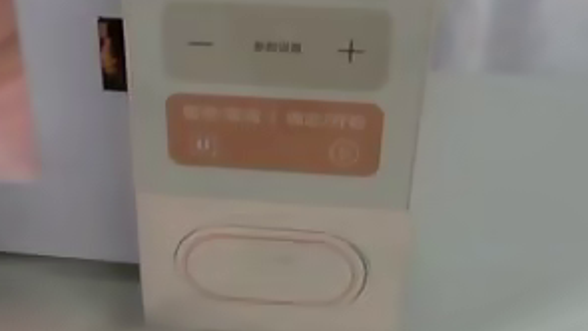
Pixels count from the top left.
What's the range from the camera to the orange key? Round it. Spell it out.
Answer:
Twenty-two centimetres
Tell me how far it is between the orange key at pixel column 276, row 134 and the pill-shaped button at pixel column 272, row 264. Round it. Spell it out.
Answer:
Five centimetres
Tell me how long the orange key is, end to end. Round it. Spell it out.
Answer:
Six centimetres
